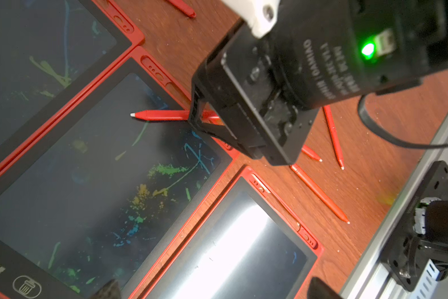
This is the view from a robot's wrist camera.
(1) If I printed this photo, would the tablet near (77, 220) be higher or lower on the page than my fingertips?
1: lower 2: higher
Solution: 2
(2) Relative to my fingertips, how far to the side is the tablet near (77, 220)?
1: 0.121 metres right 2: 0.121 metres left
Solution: 2
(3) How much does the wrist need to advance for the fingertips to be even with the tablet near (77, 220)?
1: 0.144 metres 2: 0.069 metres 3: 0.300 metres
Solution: 2
